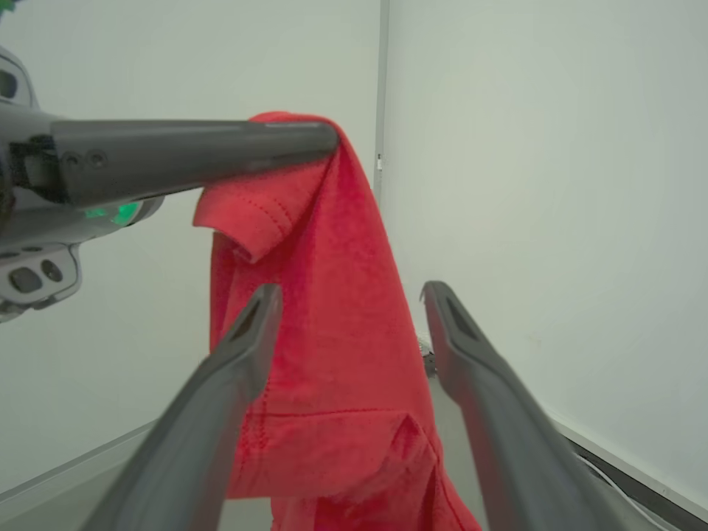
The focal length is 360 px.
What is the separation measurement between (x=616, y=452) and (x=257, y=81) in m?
0.787

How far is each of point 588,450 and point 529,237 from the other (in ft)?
1.141

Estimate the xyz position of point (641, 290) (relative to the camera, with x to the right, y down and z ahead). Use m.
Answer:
(0.376, 0.032, 0.484)

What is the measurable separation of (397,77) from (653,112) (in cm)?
42.6

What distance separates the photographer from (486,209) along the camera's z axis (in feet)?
2.090

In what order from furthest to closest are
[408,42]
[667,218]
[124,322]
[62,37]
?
[408,42] > [124,322] > [667,218] > [62,37]

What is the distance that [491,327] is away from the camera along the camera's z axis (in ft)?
2.222

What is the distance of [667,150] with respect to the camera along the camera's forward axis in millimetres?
430

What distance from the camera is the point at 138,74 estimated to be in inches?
17.81

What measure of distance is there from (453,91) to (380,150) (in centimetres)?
20.6

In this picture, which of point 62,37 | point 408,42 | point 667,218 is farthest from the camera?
point 408,42

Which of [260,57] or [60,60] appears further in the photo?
[260,57]

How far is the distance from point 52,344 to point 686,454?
33.58 inches

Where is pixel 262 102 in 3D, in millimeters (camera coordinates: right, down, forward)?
(-148, -262, 579)

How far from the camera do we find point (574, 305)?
0.557 metres

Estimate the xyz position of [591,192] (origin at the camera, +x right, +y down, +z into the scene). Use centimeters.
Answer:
(32.4, -10.0, 50.5)

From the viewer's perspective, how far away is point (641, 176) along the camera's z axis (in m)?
0.457

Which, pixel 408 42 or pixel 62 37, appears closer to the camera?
pixel 62 37

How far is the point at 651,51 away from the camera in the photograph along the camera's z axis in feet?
1.371

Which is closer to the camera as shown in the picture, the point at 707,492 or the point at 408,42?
the point at 707,492

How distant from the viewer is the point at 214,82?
520mm

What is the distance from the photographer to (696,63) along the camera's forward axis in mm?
391

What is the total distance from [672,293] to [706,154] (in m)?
0.167
